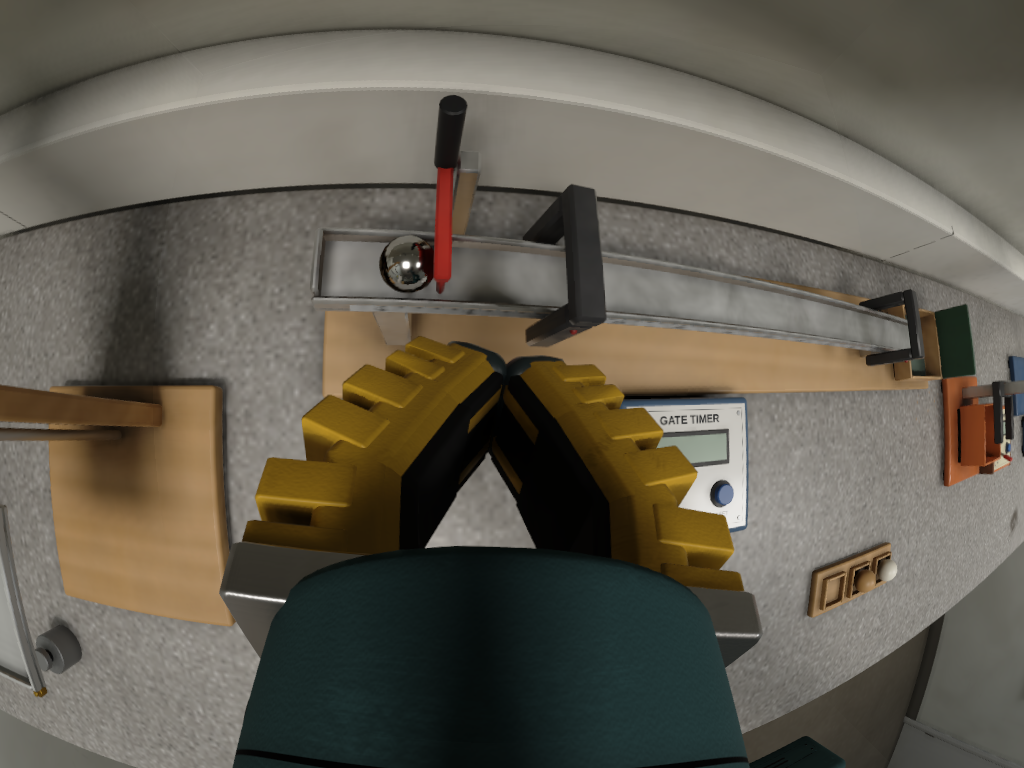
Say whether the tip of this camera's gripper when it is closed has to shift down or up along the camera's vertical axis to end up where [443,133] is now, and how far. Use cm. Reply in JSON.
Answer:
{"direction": "up", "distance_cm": 12.0}

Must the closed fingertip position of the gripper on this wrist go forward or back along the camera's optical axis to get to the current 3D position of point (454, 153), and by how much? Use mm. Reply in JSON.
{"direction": "forward", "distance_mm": 80}

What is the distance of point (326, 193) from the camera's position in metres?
0.361

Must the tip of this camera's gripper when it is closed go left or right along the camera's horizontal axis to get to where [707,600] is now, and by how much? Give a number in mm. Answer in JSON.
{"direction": "right", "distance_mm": 34}

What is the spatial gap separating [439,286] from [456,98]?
9.3cm

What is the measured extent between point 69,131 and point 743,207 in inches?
19.63

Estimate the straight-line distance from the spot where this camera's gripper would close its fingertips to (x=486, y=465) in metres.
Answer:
0.256

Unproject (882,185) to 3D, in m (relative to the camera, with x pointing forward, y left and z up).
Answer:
(0.271, -0.313, 0.168)

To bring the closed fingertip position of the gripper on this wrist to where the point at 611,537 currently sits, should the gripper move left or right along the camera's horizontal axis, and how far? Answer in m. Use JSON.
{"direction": "right", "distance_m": 0.021}

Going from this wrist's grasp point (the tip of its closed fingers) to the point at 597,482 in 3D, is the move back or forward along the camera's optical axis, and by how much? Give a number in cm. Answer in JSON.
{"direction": "back", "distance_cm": 3.4}

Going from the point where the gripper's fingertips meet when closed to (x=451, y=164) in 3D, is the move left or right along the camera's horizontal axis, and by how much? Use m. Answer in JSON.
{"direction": "left", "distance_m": 0.026}

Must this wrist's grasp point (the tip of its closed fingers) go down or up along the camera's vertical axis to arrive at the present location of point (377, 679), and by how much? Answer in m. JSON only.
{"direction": "down", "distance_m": 0.016}

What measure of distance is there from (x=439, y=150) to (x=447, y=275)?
6.1 centimetres

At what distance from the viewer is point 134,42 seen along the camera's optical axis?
0.150 metres

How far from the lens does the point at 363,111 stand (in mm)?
215

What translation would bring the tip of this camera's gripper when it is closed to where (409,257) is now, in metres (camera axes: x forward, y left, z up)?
(0.092, 0.045, 0.070)

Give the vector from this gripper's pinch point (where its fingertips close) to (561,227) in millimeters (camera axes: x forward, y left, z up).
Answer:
(122, -31, 95)

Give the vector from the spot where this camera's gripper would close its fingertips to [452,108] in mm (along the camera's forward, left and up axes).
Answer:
(48, 21, 124)

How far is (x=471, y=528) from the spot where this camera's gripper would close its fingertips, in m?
0.267

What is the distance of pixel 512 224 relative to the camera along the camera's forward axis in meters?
0.391
